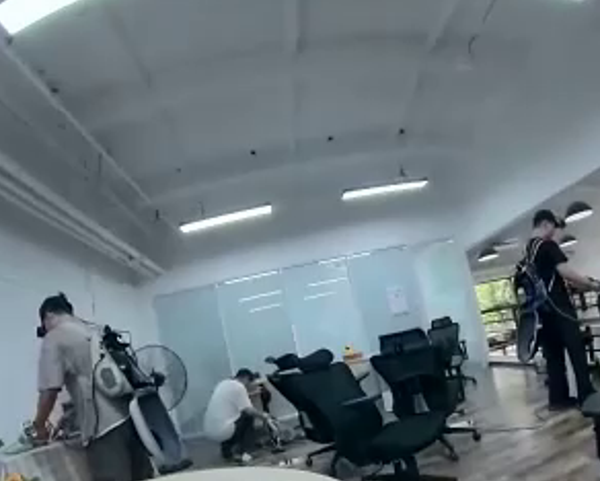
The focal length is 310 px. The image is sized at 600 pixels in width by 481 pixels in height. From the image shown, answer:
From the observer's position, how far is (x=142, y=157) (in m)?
3.762

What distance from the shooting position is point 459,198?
5.215 m

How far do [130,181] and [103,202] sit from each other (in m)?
1.335

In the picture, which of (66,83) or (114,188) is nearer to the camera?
(66,83)

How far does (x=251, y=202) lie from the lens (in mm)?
5218

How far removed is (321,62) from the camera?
10.580 ft

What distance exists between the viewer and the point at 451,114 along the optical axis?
4.298m

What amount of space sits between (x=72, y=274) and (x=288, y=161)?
3.095m

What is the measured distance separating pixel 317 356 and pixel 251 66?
2.814 meters

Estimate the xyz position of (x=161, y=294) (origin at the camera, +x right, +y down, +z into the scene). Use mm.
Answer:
(-2294, 815, 4802)

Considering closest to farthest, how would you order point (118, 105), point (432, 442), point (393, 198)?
point (432, 442) → point (118, 105) → point (393, 198)

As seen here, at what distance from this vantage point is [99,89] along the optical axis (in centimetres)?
269.7

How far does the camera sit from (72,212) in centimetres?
262.6

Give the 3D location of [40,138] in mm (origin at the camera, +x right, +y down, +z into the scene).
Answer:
(-2578, -1213, 2678)

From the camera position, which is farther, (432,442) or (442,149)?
(442,149)

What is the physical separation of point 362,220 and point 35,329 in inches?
188.90

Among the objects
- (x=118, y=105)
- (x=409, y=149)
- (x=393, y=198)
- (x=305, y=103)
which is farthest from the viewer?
(x=393, y=198)

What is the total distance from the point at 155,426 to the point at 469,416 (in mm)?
2823

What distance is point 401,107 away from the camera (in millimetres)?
4098

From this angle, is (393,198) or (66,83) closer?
(66,83)

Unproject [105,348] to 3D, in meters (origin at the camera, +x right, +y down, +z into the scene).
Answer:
(-1.074, 0.536, 1.446)

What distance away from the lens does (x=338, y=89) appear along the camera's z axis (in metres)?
3.629

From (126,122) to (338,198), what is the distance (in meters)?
3.431
